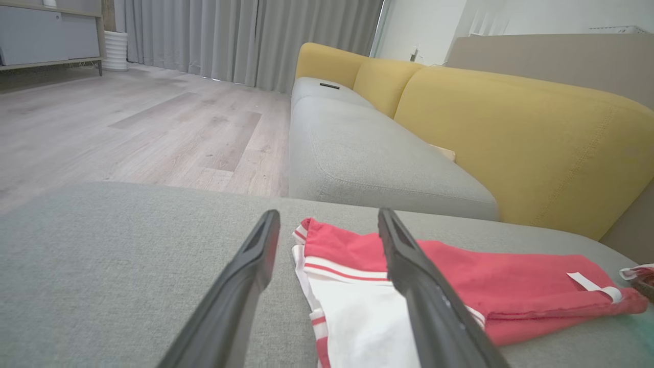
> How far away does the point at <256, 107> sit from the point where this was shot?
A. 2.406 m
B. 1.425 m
A. 2.406 m
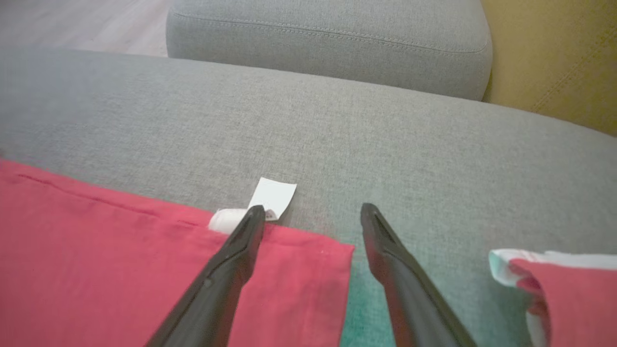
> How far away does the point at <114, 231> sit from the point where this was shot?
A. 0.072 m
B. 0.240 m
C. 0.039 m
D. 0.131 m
D. 0.131 m
